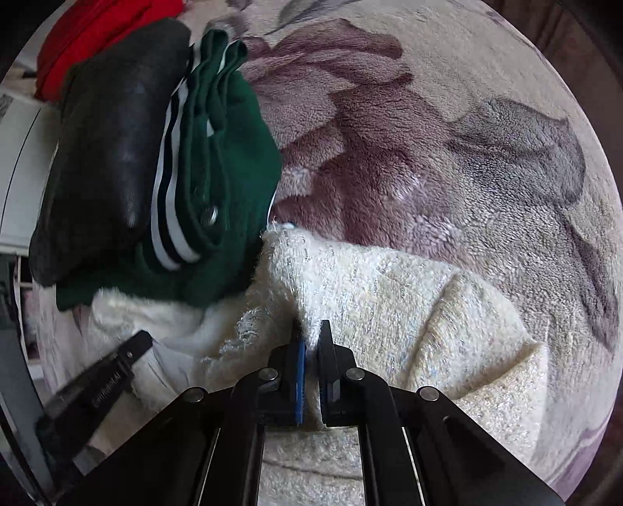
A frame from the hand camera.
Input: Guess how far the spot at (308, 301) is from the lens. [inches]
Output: About 4.4 in.
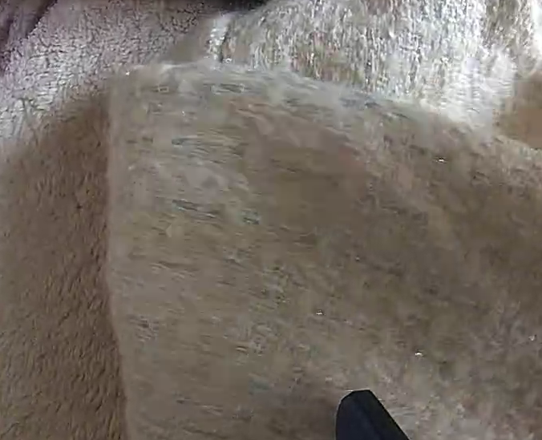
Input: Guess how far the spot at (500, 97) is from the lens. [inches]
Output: About 6.2 in.
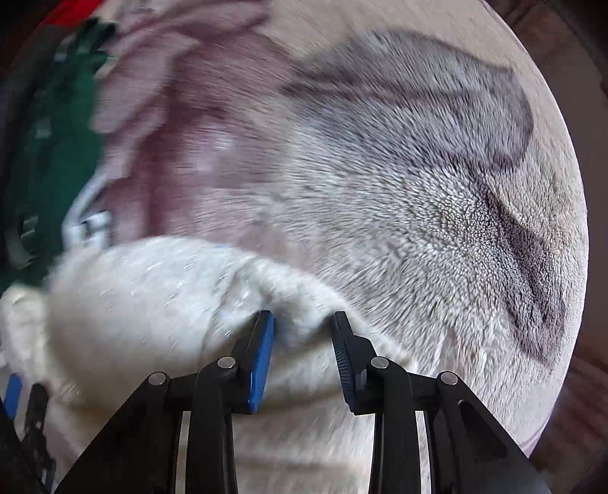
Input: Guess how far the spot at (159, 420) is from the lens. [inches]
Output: About 1.8 in.
